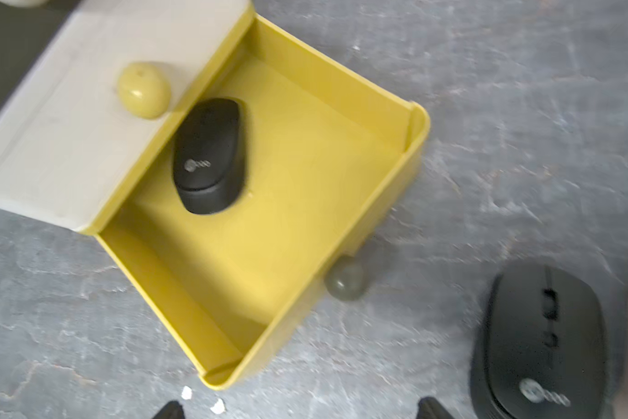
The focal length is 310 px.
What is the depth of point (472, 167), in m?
0.220
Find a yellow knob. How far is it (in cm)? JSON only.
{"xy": [143, 85], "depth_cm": 17.0}
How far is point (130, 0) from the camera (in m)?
0.161
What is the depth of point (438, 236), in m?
0.217
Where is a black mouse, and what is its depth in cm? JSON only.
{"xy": [539, 365], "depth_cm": 16.1}
